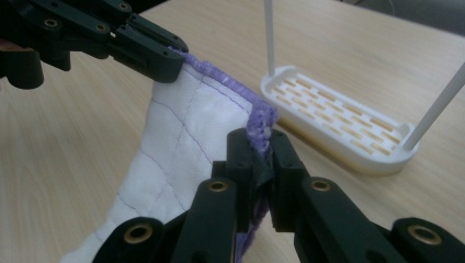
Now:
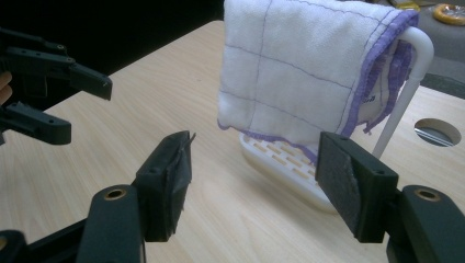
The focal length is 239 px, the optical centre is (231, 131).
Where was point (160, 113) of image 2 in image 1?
hidden
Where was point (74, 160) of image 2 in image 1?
[72, 110]
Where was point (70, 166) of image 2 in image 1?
[69, 115]
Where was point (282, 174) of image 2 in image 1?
[311, 129]
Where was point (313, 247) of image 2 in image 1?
hidden
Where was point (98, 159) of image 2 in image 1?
[99, 109]
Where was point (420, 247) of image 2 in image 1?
on the gripper
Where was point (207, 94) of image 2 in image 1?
[223, 46]
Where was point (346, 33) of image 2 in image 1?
out of view
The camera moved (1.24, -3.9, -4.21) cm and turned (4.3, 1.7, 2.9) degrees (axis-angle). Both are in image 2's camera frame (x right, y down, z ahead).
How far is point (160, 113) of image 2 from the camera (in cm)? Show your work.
Match in image 1: hidden, so can't triangulate
Estimated depth ≈ 41.4 cm
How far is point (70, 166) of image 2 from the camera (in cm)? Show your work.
Match in image 1: (69, 115)
Lens distortion: small
Without the rotation = (69, 115) rotated by (-4.3, -1.7, -2.9) degrees = (58, 141)
Disparity in y = 141 - 166 = -25 px
Pixels from centre = 141 - 131 = 10 px
Depth = (focal length × move down - pixels from centre × move ahead) / disparity = (239 × (-3.9) - 10 × (-4.21)) / (-25) = (-932.1 - (-42.1)) / (-25) = -890 / (-25) = 35.6 cm
